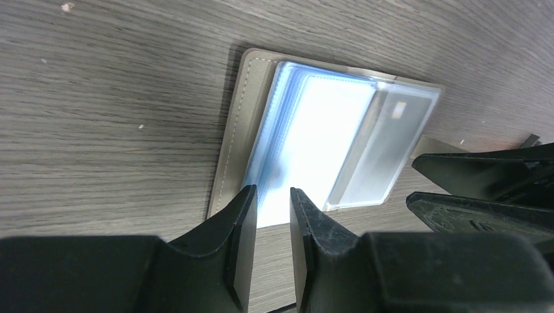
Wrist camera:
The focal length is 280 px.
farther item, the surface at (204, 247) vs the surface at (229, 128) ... the surface at (229, 128)
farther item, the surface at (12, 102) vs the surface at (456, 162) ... the surface at (456, 162)
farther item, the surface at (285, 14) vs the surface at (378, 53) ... the surface at (378, 53)
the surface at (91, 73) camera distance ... 9.7 cm
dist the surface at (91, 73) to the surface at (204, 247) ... 7.4 cm
